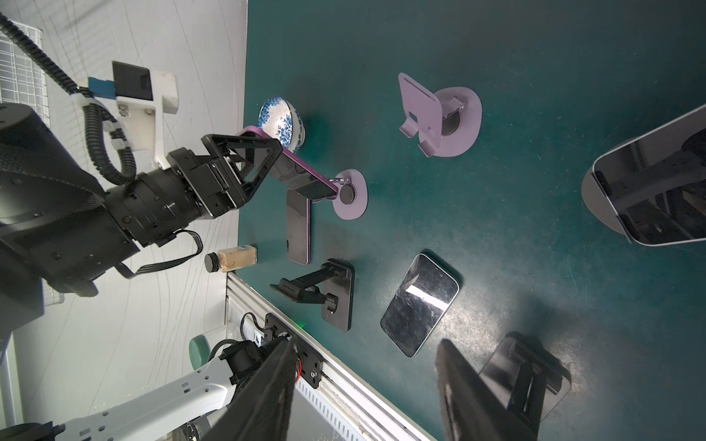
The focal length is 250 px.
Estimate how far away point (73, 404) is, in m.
0.535
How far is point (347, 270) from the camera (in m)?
0.444
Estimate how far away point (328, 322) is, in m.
0.494
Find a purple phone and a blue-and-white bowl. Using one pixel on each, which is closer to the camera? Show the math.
Purple phone: at (292, 172), depth: about 34.1 cm
Blue-and-white bowl: at (280, 120), depth: about 46.5 cm
Comparison: 34.1 < 46.5
Closer to the camera: purple phone
